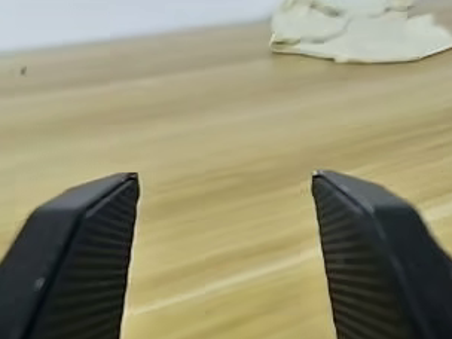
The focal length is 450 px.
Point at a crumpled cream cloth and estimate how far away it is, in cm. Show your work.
Pixel: (360, 27)
Opposite edges: (271, 26), (443, 26)
Size in the image = 443 - 271 = 172 px
Actual size ≈ 22.8 cm
Distance from the camera = focal length * actual size / size in the image = 450 * 22.8 / 172 = 59.7 cm
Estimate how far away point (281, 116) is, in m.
0.379
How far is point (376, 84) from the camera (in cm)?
43.6
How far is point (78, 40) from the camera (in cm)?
57.9
